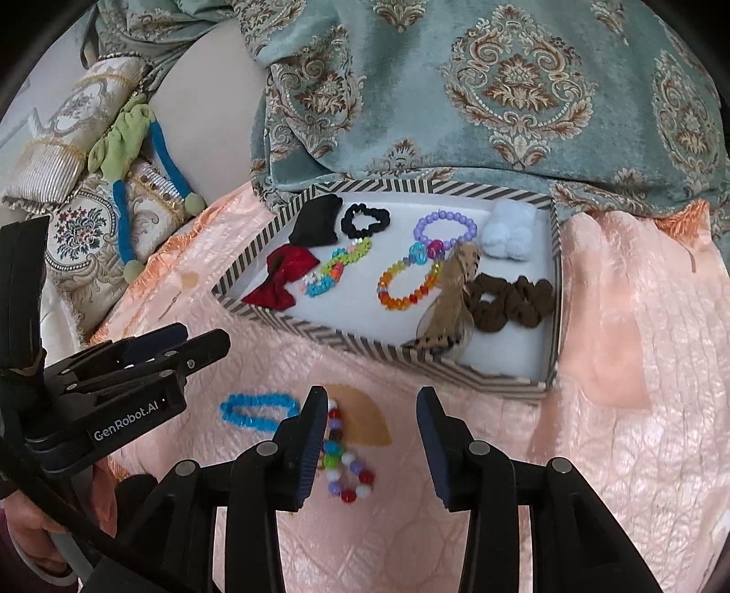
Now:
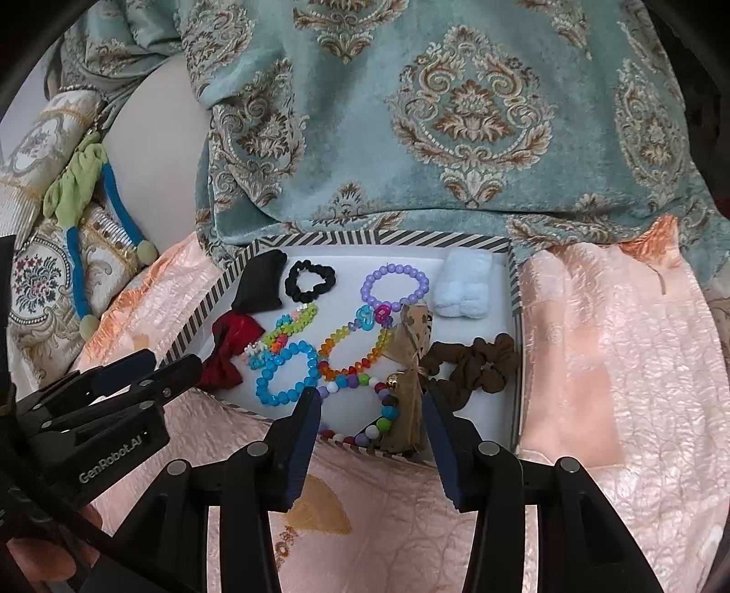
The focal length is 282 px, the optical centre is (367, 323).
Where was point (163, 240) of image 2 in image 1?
[211, 192]
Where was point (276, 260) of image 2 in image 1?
[331, 204]
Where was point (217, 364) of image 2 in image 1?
[270, 289]
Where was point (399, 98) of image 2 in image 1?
[452, 66]
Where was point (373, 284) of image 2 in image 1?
[425, 227]
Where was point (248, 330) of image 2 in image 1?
[304, 259]
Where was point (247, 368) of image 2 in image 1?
[301, 293]
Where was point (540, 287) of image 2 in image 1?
[579, 241]
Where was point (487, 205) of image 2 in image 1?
[532, 169]
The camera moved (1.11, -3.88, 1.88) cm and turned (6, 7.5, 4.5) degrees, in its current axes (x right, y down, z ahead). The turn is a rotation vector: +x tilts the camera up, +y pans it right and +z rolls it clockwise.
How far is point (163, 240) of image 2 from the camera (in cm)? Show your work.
Same point in image 1: (211, 192)
Lens distortion: too large to triangulate
Depth: about 60.6 cm
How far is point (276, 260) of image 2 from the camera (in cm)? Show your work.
Same point in image 1: (331, 204)
Lens distortion: too large to triangulate
Depth: about 33.6 cm
